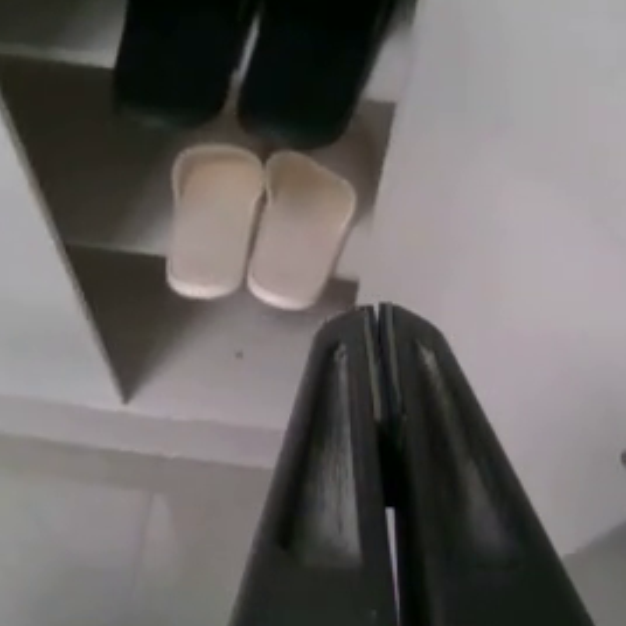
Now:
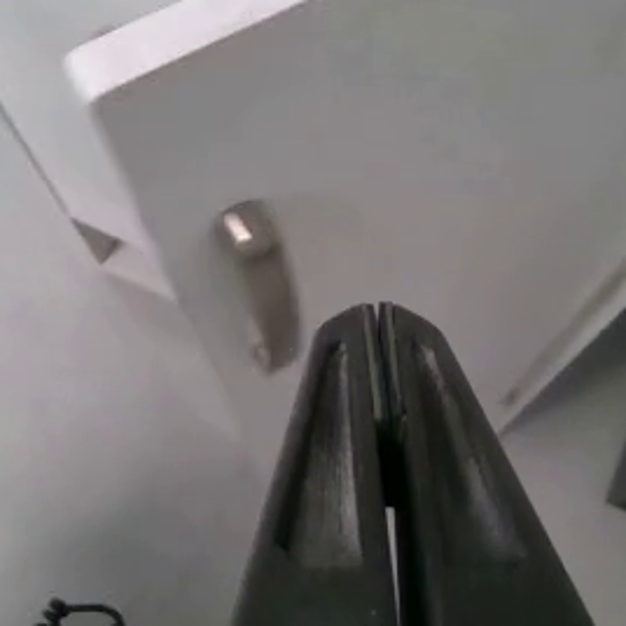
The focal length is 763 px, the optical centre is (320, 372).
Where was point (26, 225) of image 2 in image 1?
out of view
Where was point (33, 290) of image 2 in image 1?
out of view
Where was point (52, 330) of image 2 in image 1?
out of view
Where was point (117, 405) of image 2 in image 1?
out of view
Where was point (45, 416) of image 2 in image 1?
out of view
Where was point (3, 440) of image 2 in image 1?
out of view
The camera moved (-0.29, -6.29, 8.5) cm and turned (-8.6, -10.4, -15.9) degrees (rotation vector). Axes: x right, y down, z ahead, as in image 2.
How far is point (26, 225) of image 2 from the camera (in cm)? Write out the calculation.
Match in image 1: out of view, so can't triangulate
Estimated depth ≈ 103.7 cm
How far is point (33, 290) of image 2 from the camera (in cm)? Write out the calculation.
Match in image 1: out of view, so can't triangulate
Estimated depth ≈ 100.7 cm
